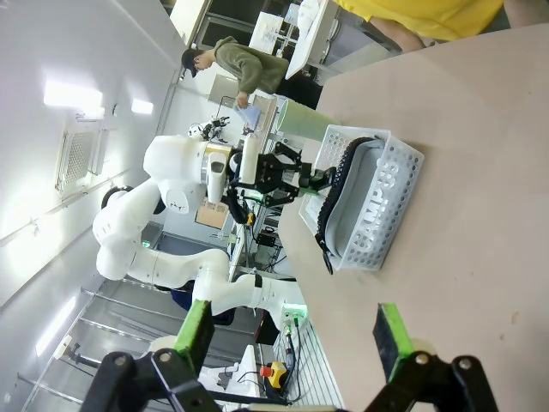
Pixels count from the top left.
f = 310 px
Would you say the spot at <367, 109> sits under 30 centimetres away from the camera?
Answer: no
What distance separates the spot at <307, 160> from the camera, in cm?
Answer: 100.5 centimetres
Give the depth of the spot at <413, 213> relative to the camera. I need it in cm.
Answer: 41.3 centimetres
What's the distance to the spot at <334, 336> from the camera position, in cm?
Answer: 52.9 centimetres
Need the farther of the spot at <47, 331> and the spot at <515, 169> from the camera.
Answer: the spot at <47, 331>
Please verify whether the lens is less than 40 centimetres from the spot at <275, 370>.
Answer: no
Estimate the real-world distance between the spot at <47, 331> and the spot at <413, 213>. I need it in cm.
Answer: 309.3 centimetres
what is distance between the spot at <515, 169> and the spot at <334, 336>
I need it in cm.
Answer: 41.4 centimetres
